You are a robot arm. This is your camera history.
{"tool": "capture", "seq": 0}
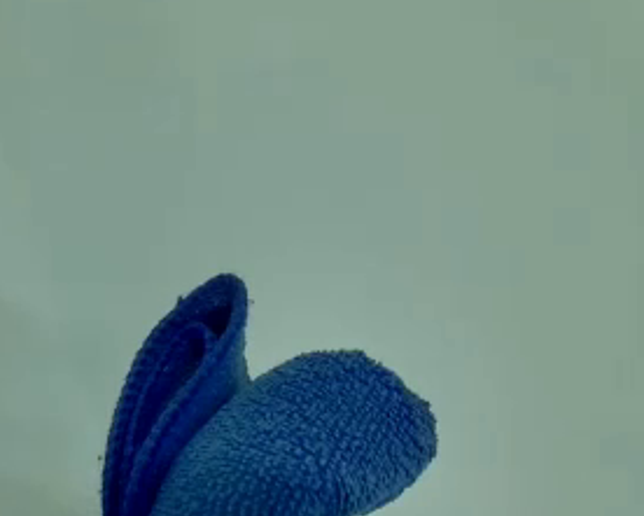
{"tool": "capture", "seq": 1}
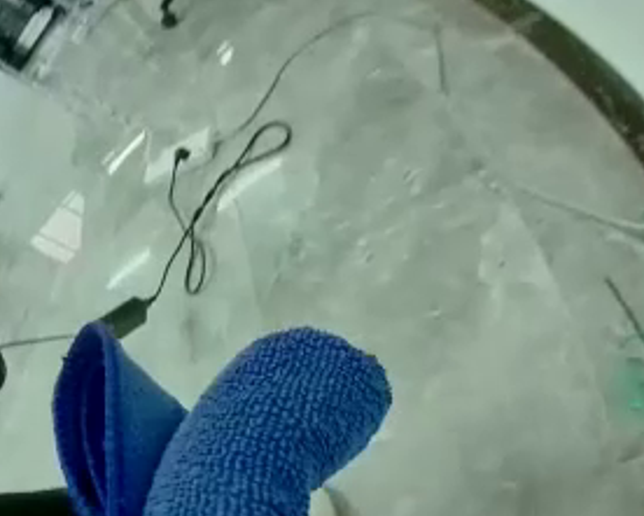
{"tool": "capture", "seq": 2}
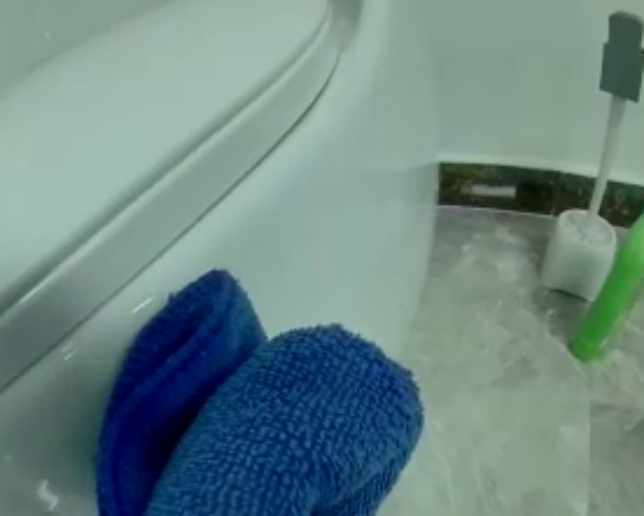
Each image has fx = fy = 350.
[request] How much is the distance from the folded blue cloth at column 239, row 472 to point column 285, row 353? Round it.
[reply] 3 cm
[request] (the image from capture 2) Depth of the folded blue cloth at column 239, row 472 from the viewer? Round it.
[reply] 6 cm
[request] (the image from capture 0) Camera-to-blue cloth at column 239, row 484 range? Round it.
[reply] 6 cm
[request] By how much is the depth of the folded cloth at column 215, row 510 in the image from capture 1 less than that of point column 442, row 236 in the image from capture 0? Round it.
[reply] 40 cm
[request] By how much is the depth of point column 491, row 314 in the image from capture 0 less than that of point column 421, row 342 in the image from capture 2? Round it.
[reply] 9 cm
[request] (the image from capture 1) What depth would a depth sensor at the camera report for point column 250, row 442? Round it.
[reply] 7 cm
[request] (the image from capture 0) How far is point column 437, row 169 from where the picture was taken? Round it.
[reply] 45 cm
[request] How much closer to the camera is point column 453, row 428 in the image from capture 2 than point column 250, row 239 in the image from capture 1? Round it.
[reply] 26 cm
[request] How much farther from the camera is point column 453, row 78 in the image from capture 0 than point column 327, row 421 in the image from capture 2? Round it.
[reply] 37 cm
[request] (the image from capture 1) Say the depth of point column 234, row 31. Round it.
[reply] 109 cm
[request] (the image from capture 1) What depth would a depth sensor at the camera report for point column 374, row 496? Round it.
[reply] 43 cm
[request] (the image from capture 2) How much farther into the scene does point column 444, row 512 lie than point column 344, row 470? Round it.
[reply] 30 cm
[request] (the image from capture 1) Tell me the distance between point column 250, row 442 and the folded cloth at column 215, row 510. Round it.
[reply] 2 cm
